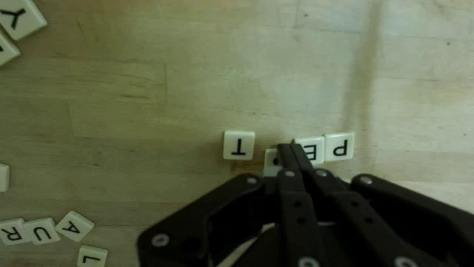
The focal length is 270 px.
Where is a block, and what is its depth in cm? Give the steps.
Position in the image: (75, 226)
Endpoints: (62, 219), (86, 234)
Size in pixels = √((86 − 62)² + (234 − 219)²) = 28 px
True size ≈ 1.9 cm
Depth = focal length × true size / size in pixels = 270 × 1.9 / 28 = 18.3 cm
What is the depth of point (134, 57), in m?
0.148
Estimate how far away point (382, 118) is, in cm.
17.0
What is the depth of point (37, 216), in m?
0.186
